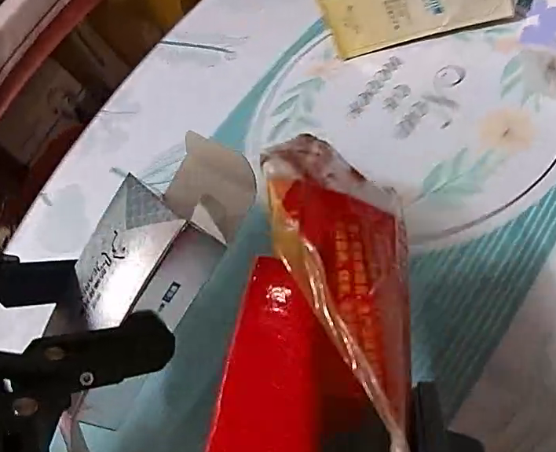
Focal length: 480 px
Looking at the surface at (367, 257) and the surface at (162, 330), the one further back is the surface at (162, 330).
In camera coordinates, the glossy red box located at (264, 380) has a depth of 12.0 centimetres.
The surface at (143, 346) has a depth from the camera of 15.4 centimetres.
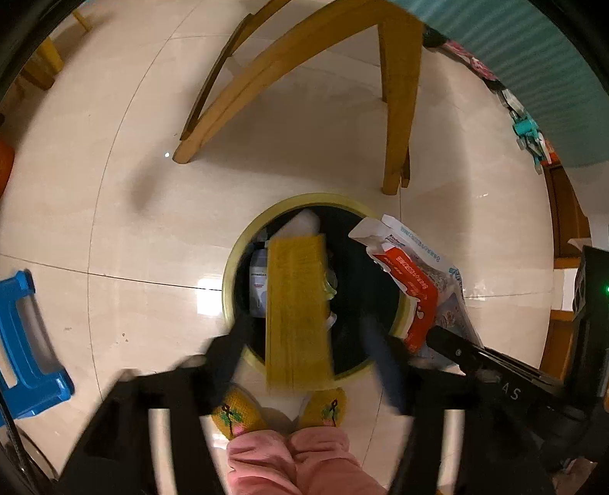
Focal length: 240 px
Looking at the surface at (438, 218) and the round bin located at (233, 266), the one further back is the surface at (438, 218).
In camera coordinates, the surface at (116, 260) has a depth of 41.4 centimetres.
The surface at (245, 280) has a depth from the camera of 36.3 centimetres.
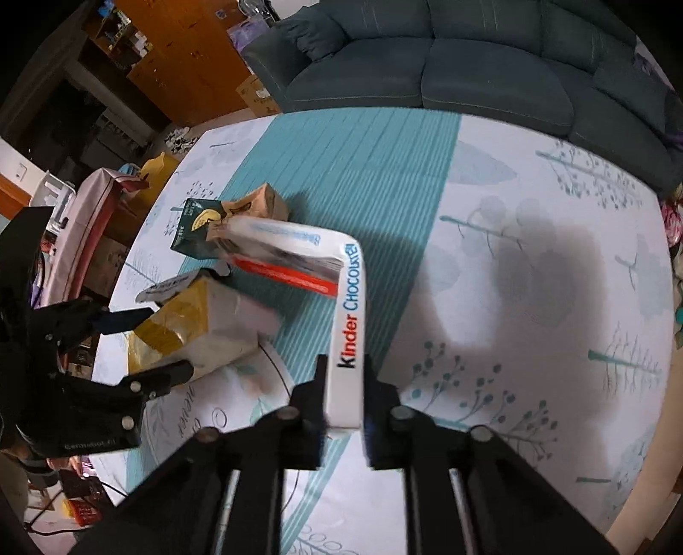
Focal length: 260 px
Looking at the bent white Kinder Chocolate box located at (351, 324) and the surface at (373, 273), the one further back is the surface at (373, 273).
In camera coordinates, the carton located at (200, 324) has a depth of 13.6 centimetres.
The surface at (393, 323) has a depth from the camera of 15.7 centimetres.
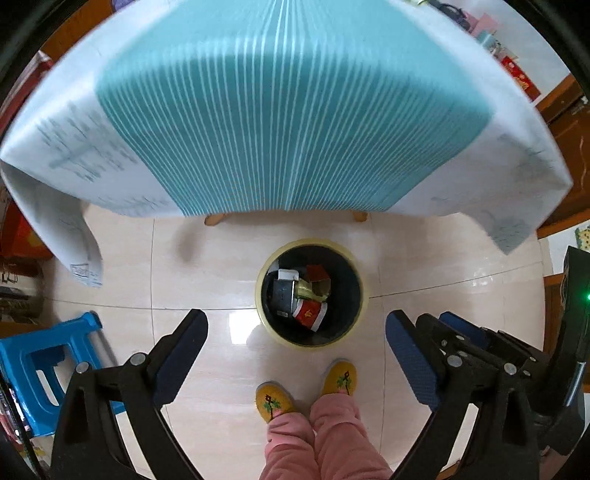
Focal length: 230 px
Looking at the surface at (399, 328) and the round yellow-rimmed black waste bin located at (312, 292), the one further back is the round yellow-rimmed black waste bin located at (312, 292).
In camera coordinates, the cloth-covered bench located at (288, 111) has a depth of 10.2 centimetres.
The surface at (423, 110) has a depth from the camera of 9.2 centimetres.
